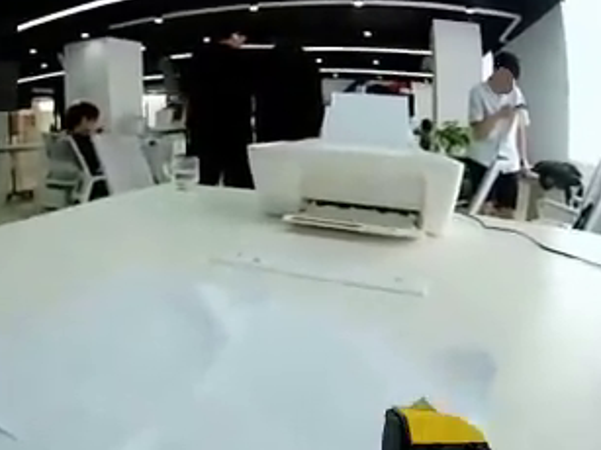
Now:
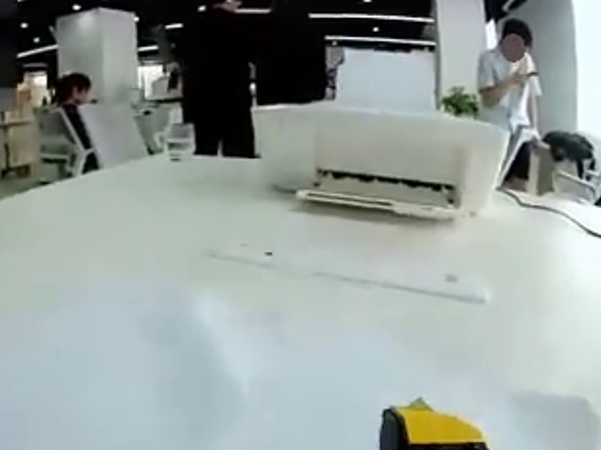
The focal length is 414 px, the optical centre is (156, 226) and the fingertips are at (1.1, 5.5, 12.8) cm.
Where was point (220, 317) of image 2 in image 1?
[215, 317]
